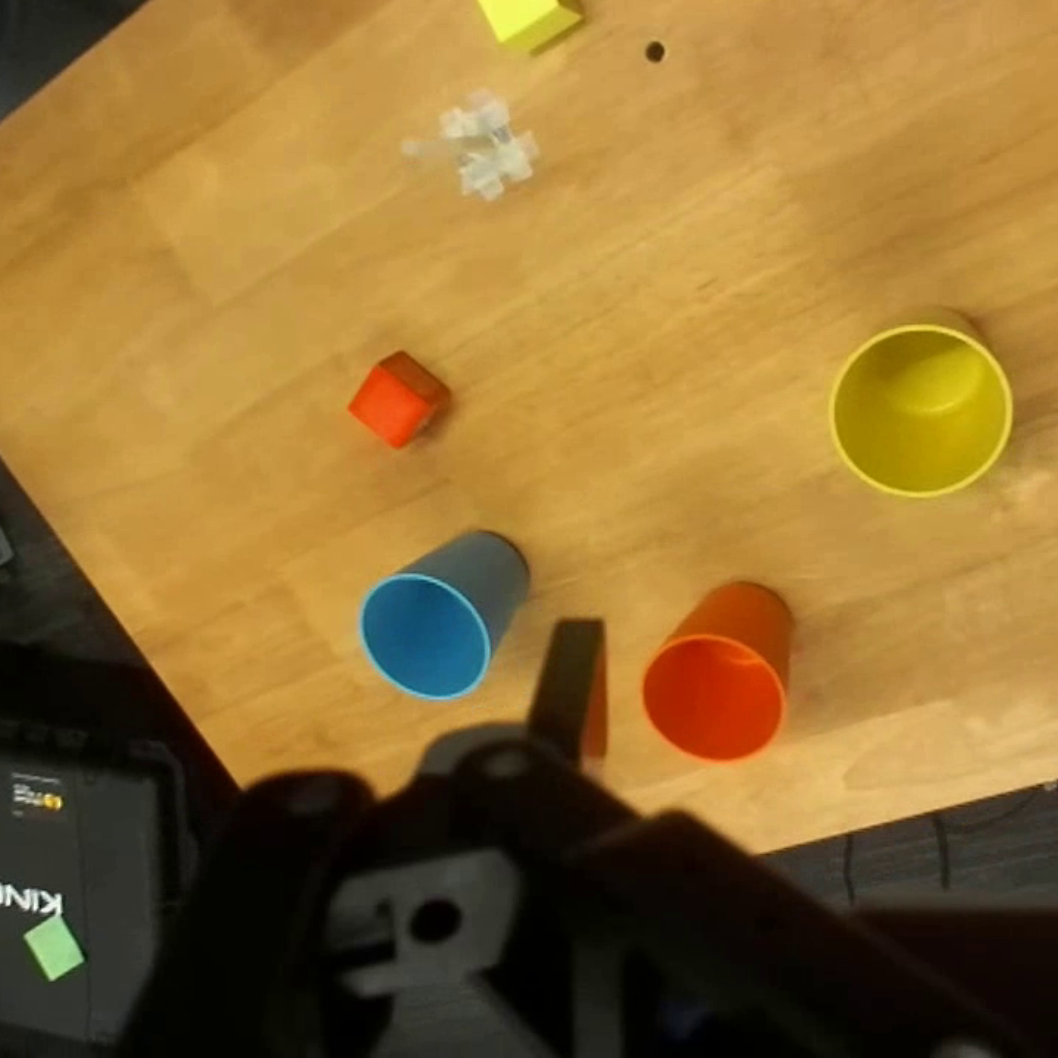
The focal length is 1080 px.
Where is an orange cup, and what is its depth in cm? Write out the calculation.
Location: (713, 710)
Endpoints: (707, 758), (724, 585)
Span in pixels = sqrt((724 - 707)**2 + (758 - 585)**2) = 174 px
Physical span ~ 9.3 cm
Depth = focal length * physical span / span in pixels = 1080 * 9.3 / 174 = 57.7 cm
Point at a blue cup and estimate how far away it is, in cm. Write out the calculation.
Location: (431, 644)
Endpoints: (398, 688), (480, 530)
Span in pixels = sqrt((480 - 398)**2 + (688 - 530)**2) = 178 px
Physical span ~ 10.0 cm
Depth = focal length * physical span / span in pixels = 1080 * 10.0 / 178 = 60.7 cm
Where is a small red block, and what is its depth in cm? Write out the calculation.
Location: (398, 398)
Endpoints: (372, 430), (425, 368)
Span in pixels = sqrt((425 - 372)**2 + (430 - 368)**2) = 82 px
Physical span ~ 4.5 cm
Depth = focal length * physical span / span in pixels = 1080 * 4.5 / 82 = 59.3 cm
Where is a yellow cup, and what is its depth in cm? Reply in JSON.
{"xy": [922, 409], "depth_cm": 54.4}
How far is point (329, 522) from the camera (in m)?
0.67
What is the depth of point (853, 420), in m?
0.49
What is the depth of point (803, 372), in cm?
55.4
